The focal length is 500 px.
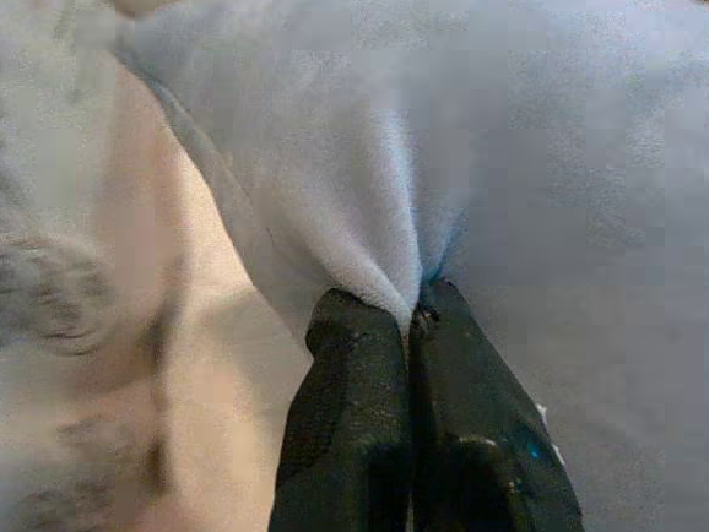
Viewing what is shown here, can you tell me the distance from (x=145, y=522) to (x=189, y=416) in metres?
0.078

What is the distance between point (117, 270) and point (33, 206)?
0.081 m

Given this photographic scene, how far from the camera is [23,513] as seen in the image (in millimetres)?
199

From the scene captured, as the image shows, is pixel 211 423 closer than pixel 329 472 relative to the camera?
No

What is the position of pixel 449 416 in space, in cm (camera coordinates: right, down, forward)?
(1.1, 1.8, 6.2)

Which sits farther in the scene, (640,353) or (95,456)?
(95,456)

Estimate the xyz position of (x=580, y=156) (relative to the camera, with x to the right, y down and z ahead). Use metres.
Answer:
(0.043, -0.021, 0.097)

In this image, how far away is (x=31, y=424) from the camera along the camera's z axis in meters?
0.223

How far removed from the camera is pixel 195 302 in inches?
16.82

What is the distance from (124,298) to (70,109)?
21.7 cm

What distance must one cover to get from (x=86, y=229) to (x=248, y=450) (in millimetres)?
203

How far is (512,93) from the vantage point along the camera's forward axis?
10.3 cm

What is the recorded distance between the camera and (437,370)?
0.068m

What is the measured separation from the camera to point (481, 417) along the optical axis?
0.061 meters

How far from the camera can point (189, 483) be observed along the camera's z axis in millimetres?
313

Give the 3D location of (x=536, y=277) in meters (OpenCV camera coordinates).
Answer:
(0.035, 0.002, 0.098)

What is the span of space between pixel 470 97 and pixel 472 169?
1.6cm

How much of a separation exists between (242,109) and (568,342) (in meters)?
0.107

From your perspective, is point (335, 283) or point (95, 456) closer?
point (335, 283)

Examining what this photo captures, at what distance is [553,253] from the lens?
98 mm

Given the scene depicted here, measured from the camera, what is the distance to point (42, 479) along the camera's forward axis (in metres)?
0.216

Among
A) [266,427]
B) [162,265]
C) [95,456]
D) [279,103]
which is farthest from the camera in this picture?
[162,265]

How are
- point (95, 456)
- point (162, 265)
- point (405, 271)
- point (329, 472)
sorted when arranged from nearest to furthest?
point (329, 472)
point (405, 271)
point (95, 456)
point (162, 265)
